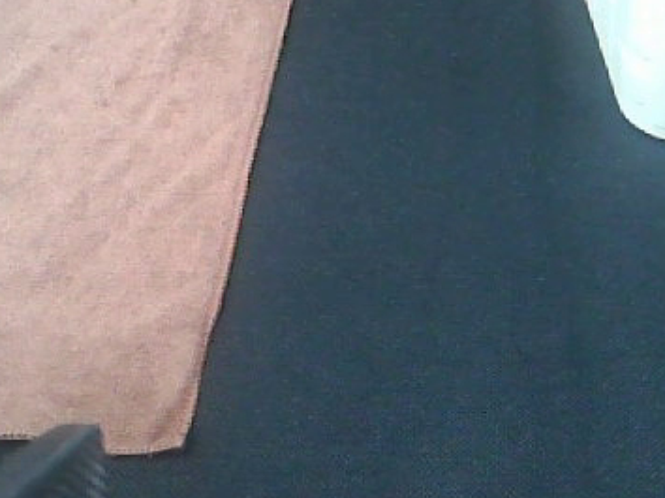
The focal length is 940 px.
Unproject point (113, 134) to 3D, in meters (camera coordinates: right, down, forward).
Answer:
(-0.112, -0.059, 0.497)

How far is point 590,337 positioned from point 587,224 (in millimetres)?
63

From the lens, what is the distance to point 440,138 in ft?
1.567

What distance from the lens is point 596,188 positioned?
1.467 feet

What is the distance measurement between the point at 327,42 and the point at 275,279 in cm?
16.6

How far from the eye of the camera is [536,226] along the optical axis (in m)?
0.436

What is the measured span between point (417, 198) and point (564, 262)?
7.8cm

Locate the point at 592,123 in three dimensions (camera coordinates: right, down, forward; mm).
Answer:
(134, -65, 475)

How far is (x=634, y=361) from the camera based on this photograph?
38.6 cm

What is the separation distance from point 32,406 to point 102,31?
0.241m

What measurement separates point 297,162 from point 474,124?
0.093 m

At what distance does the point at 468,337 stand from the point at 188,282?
12.9 centimetres

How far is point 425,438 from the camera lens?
0.375m

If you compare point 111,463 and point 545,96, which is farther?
point 545,96

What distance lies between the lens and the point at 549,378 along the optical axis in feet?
1.265

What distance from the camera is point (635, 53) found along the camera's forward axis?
1.434 ft

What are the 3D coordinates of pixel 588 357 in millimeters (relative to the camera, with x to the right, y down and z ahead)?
(108, 46, 390)

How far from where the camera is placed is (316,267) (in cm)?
43.3

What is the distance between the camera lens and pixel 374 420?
1.255 ft
